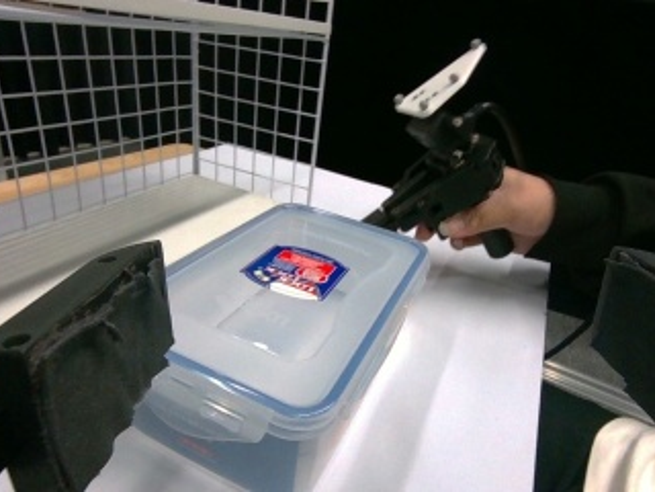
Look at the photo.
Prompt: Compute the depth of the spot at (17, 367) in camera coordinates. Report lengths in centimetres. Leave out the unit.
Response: 5.5

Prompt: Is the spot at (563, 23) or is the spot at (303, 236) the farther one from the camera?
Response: spot at (563, 23)

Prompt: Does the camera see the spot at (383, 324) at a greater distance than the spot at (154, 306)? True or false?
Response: True

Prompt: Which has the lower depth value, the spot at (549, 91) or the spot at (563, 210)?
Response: spot at (563, 210)

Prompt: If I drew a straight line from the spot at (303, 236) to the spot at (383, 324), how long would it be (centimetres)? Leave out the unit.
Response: 10.1

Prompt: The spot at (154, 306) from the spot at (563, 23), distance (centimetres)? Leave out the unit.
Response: 122.2

